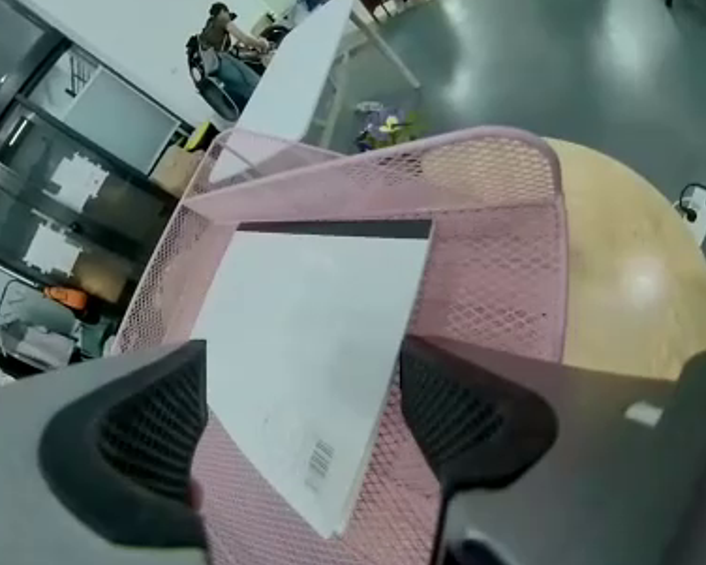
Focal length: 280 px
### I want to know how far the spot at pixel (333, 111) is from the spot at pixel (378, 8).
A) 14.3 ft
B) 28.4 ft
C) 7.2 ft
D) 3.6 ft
C) 7.2 ft

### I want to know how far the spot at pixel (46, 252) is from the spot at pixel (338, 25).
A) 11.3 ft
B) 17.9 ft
A) 11.3 ft

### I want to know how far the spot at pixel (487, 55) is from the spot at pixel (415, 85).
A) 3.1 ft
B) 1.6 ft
B) 1.6 ft

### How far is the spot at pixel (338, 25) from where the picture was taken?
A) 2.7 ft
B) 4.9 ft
A) 2.7 ft

